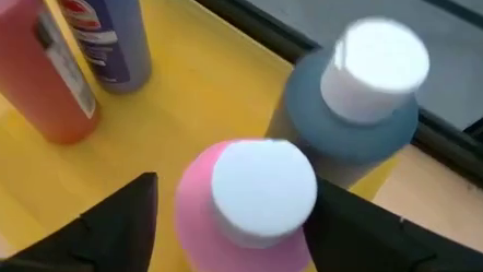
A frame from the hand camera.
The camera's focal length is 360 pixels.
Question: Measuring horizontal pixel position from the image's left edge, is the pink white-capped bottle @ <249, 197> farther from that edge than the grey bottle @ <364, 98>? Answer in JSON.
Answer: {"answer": "no"}

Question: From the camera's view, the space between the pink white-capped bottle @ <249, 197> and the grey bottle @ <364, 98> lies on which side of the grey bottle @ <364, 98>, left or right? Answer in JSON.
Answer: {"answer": "left"}

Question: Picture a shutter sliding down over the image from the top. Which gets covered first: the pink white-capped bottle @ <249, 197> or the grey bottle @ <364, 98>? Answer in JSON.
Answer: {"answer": "the grey bottle"}

